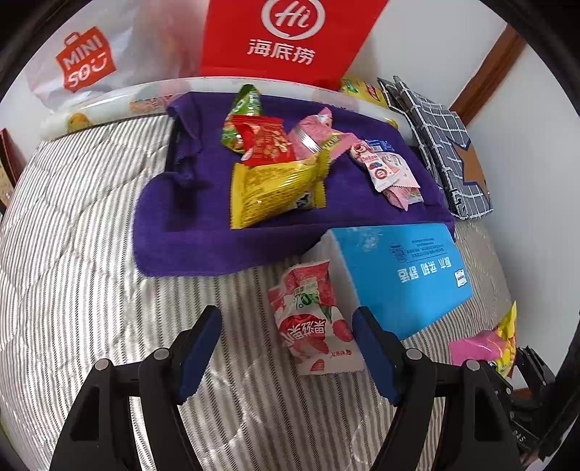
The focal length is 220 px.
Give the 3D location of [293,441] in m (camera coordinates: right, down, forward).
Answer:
(0.006, 0.142, 0.123)

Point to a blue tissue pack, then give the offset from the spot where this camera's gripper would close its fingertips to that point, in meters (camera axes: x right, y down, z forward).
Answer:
[398,272], offset (0.077, -0.021, 0.007)

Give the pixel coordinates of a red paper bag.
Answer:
(290, 36)

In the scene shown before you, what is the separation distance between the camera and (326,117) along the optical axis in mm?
214

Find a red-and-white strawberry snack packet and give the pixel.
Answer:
(311, 326)

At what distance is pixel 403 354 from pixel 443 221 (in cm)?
25.1

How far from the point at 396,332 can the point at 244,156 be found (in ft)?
0.564

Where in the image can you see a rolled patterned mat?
(120, 108)

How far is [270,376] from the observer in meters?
0.143

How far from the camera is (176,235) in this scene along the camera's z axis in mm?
129

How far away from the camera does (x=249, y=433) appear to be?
0.119m

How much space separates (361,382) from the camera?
6.15 inches

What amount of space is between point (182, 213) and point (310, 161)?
103mm

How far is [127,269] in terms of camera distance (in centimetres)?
14.4

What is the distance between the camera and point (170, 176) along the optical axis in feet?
0.468

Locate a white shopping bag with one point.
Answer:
(86, 58)

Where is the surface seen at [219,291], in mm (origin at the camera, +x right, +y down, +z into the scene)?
(-50, 30, 160)

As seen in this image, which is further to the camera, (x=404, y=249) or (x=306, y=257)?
(x=306, y=257)

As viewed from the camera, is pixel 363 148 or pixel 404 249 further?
pixel 363 148

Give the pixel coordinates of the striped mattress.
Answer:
(73, 253)

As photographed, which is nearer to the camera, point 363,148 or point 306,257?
point 306,257

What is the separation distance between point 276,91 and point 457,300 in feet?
1.031

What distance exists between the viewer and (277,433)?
0.123m
